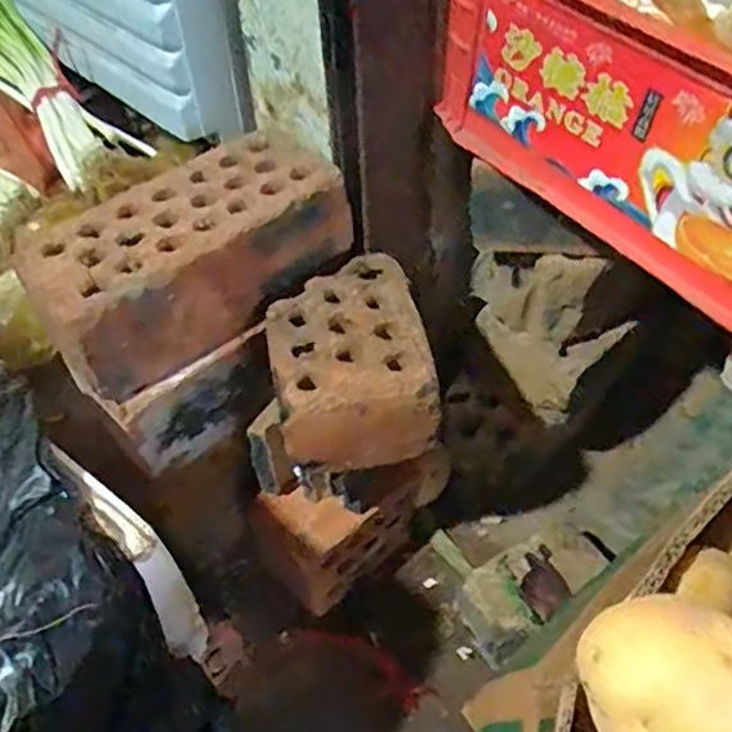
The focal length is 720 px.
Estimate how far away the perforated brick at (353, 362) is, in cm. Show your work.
Opposite edges: (358, 256), (358, 470)
Actual span ≈ 15.7 cm
Span in the image = 470 - 256 = 214 px
Depth = focal length · actual span / span in the image = 720 · 15.7 / 214 = 52.8 cm
